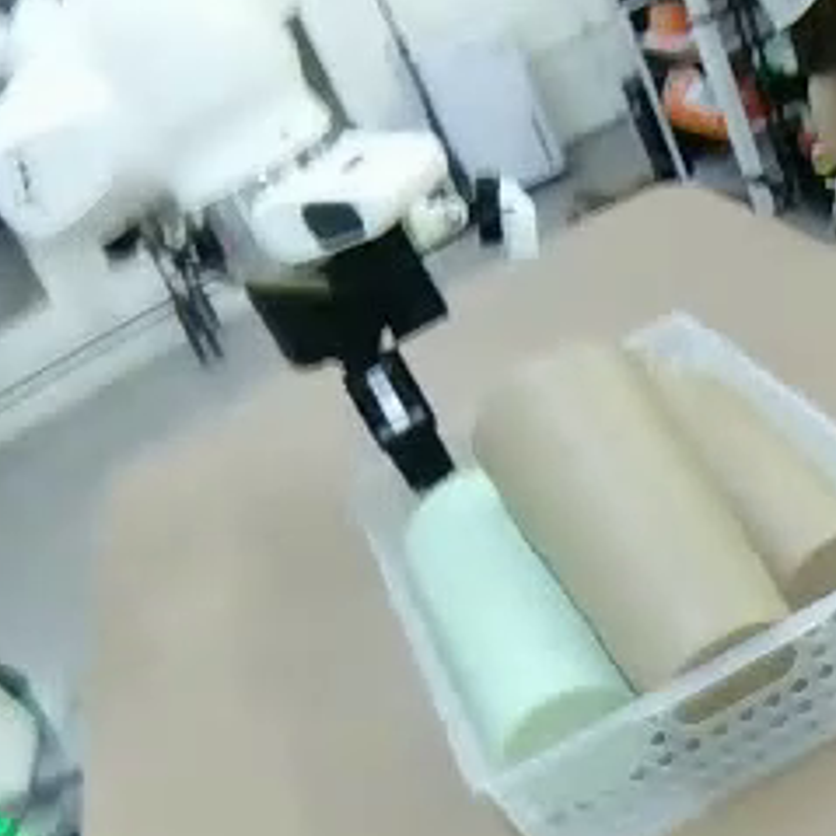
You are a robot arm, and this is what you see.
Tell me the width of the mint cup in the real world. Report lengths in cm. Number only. 5.6
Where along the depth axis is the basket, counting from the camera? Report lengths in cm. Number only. 48.7
